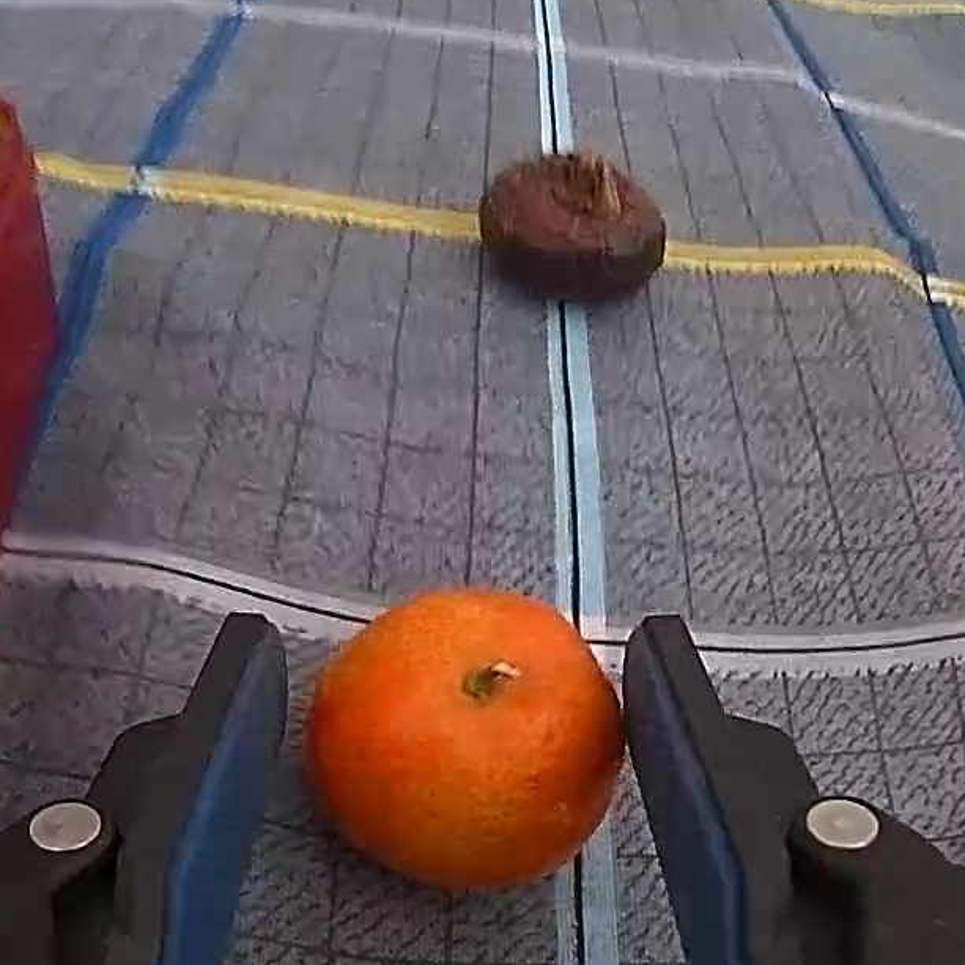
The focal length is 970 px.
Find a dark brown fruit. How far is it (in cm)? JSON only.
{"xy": [575, 229], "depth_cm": 20.1}
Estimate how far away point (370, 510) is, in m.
0.167
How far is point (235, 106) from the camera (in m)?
0.256
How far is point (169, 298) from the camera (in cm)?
19.8
